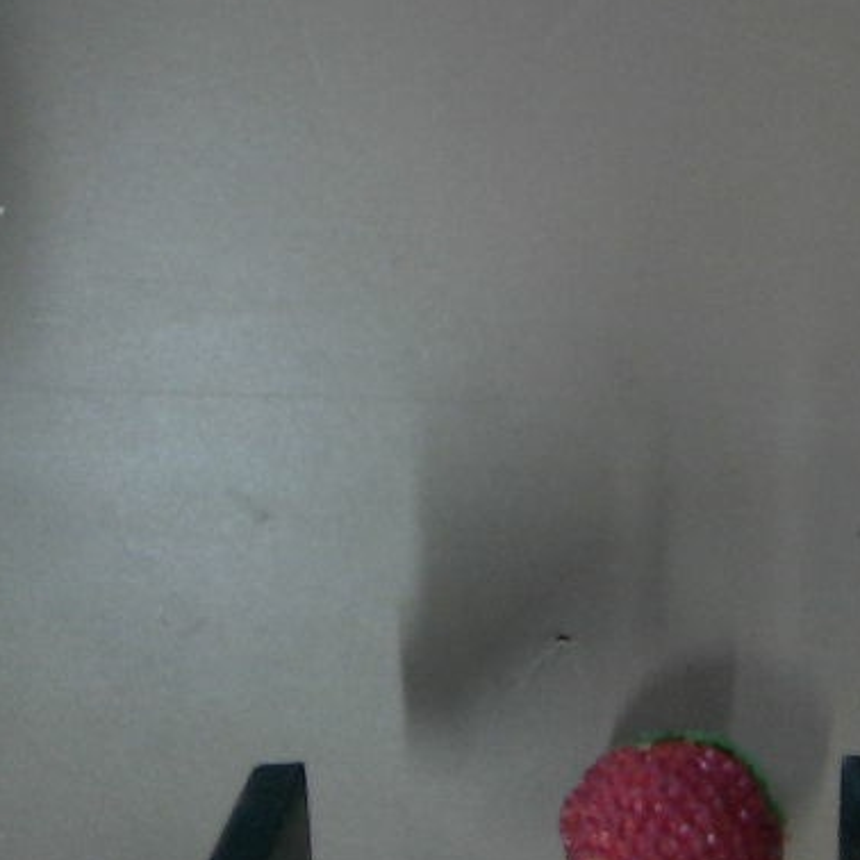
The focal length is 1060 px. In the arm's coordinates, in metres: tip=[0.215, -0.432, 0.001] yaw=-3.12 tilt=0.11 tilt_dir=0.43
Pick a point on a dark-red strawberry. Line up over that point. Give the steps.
Dark-red strawberry: pixel (672, 827)
Where the gripper would land: (570, 801)
Offset right in the picture ≈ 0.014 m
Offset up in the picture ≈ 0.006 m, after correcting for the viewing angle (in raw pixels, the point is below the landing spot)
Picture right, in the arm's axes = (cos(yaw), sin(yaw)) = (cos(-3.12), sin(-3.12)) = (-1.000, -0.022)
Picture up, in the arm's axes = (-sin(yaw), cos(yaw)) = (0.022, -1.000)
Move = offset right · picture right + offset up · picture up = 0.014 · (-1.000, -0.022) + 0.006 · (0.022, -1.000) = (-0.014, -0.006) m
Goal = tip + move = (0.215, -0.432) + (-0.014, -0.006) = (0.201, -0.438) m
Length of the move = √((-0.014)² + (-0.006)²) = 0.015 m
Already lined up (within 0.02 m)? 0.015 < 0.02, so yes
